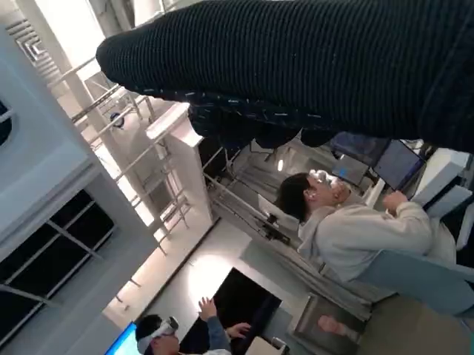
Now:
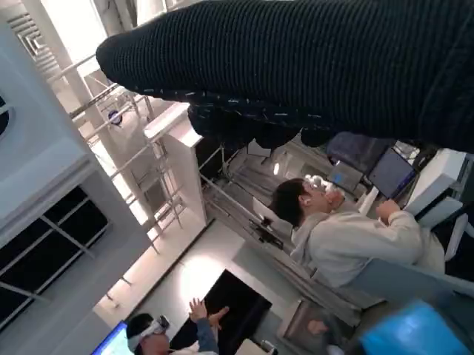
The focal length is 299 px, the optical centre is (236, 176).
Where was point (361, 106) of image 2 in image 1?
on the gripper
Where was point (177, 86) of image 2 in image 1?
on the gripper
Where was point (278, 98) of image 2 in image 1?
on the gripper
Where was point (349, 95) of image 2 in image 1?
on the gripper
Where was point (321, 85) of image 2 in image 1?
on the gripper
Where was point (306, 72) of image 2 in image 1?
on the gripper
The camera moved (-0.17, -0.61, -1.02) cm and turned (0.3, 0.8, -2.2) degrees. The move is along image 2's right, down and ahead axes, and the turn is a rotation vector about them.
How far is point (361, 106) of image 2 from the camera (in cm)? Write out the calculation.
In image 1: it moves with the camera, so can't triangulate
Depth by eye ≈ 6.2 cm
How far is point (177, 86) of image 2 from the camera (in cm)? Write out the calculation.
In image 1: it moves with the camera, so can't triangulate
Depth by eye ≈ 7.9 cm
